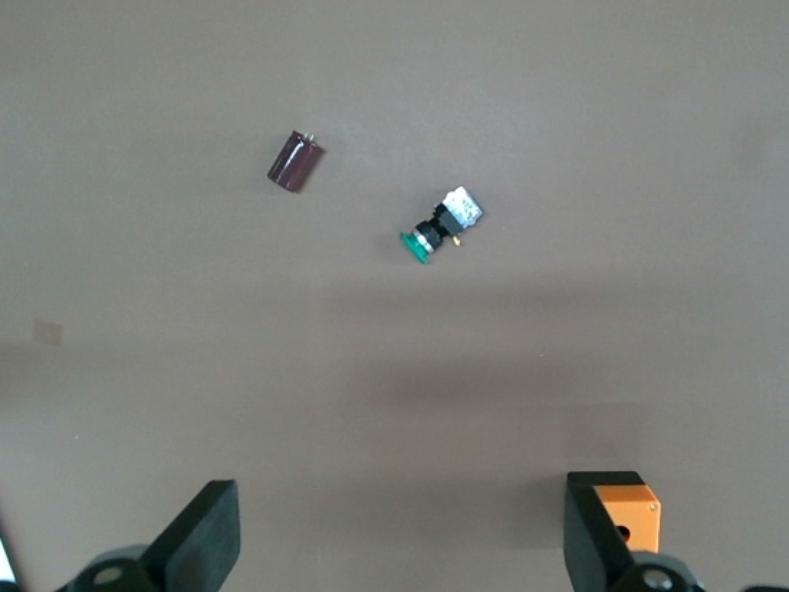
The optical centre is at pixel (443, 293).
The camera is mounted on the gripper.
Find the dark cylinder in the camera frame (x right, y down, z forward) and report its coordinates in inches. (-5.5, -4.9, 20.6)
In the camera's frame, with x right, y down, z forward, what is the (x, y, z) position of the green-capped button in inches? (-0.1, -2.5, 20.9)
